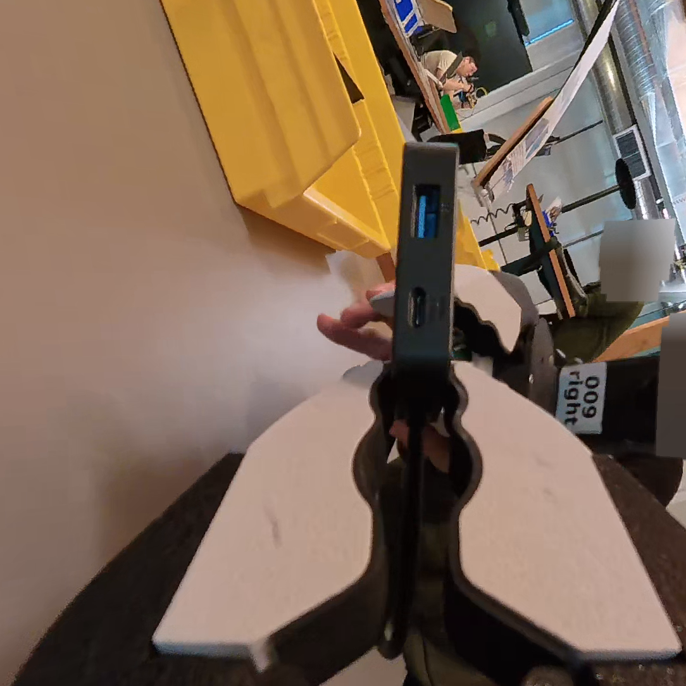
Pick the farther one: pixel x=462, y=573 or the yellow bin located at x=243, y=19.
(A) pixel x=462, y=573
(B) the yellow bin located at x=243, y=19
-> (B)
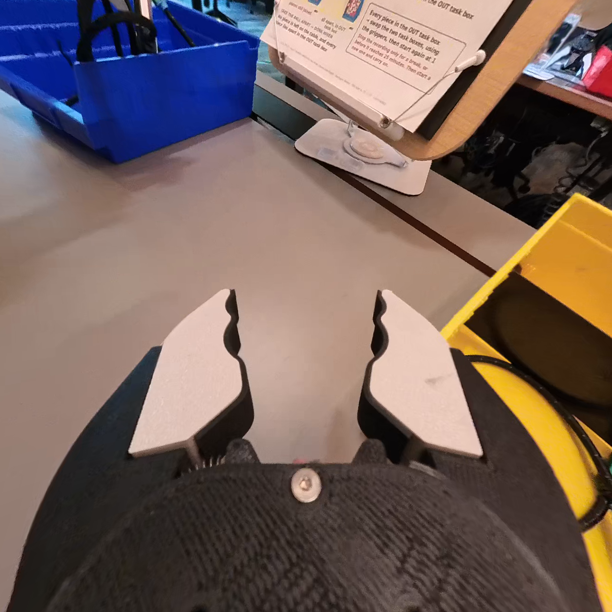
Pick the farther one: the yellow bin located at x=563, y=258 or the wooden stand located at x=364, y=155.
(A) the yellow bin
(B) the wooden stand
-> (B)
